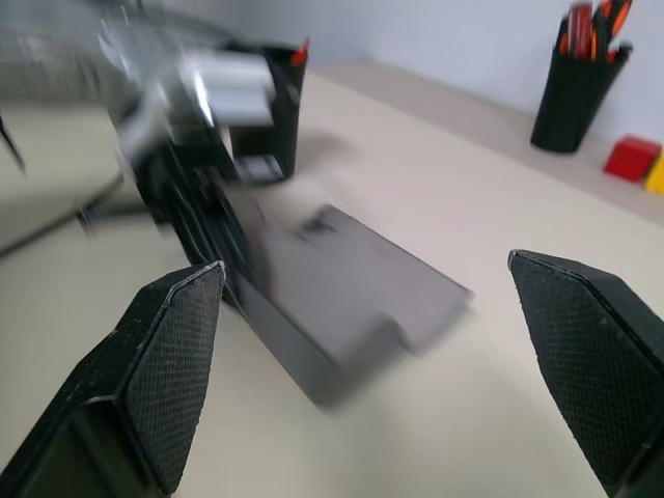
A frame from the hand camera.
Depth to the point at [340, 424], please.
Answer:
20.4 cm
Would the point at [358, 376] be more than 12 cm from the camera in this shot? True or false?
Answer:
True
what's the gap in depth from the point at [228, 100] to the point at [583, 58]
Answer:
25.7 cm
